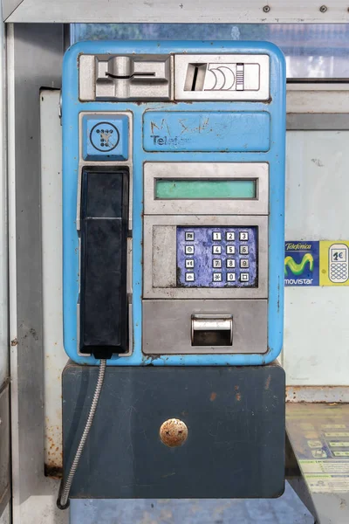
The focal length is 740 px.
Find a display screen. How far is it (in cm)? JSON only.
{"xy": [204, 189], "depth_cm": 85.7}
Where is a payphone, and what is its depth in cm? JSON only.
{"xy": [172, 268], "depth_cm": 85.5}
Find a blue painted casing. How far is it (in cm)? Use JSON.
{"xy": [172, 154], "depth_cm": 85.4}
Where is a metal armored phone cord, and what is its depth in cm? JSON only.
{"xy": [83, 439], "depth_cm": 84.3}
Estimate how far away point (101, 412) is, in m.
0.867
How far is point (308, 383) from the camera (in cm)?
114.5
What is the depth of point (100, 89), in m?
0.853
